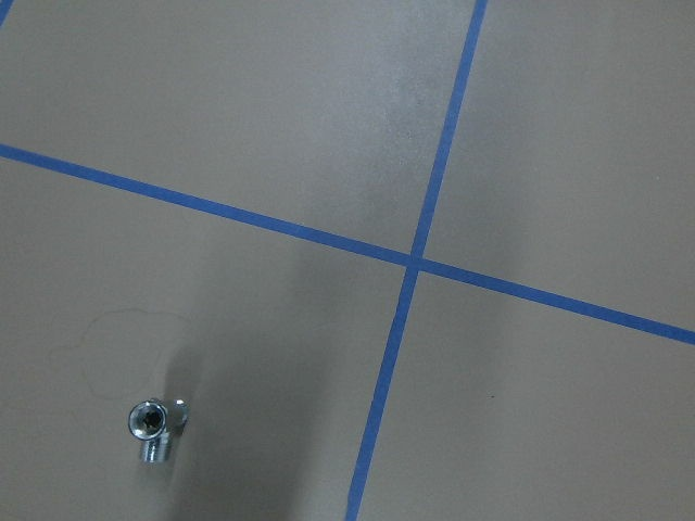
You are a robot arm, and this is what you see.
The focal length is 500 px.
What distance is the spot at (126,223) from the camera at in metres? Number only.
=> 0.400
How far is the spot at (251,248) from me, looking through this camera in metres? Number only.
=> 0.398
Tell me the distance from the viewpoint to the spot at (647,38). In metres, please. Number only.
=> 0.442
So is the spot at (267,160) further from the camera than 0.7 metres, would you say? (Y/N)
=> N.
Depth estimate for the spot at (382,439), please. In metres, please. Number only.
=> 0.371
